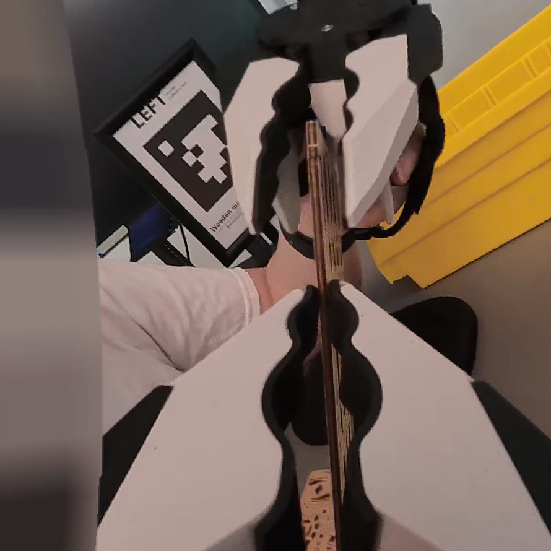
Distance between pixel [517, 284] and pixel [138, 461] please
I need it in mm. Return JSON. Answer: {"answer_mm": 378}
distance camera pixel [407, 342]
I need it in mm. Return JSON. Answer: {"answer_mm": 104}
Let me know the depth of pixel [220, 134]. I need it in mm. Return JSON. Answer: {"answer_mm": 951}
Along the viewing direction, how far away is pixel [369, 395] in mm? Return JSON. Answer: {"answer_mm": 93}
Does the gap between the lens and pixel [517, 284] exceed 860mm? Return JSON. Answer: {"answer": false}
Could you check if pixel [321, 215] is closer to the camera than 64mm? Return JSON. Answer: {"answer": false}
